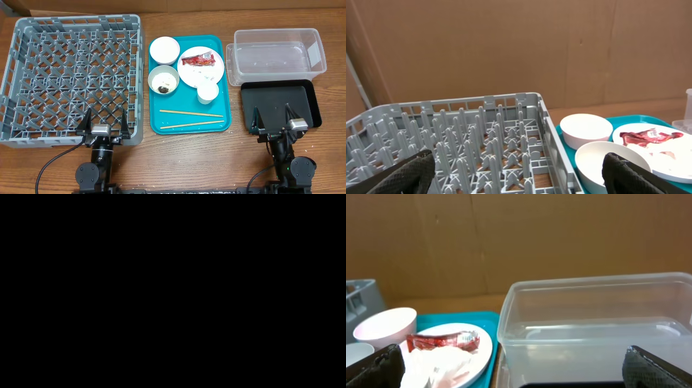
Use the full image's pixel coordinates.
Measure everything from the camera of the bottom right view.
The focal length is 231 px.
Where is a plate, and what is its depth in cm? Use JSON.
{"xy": [478, 355], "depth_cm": 40.6}
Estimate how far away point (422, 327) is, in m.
0.526
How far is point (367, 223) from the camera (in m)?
0.627
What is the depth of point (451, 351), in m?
0.389
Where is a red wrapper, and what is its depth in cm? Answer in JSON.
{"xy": [443, 341], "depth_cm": 43.0}
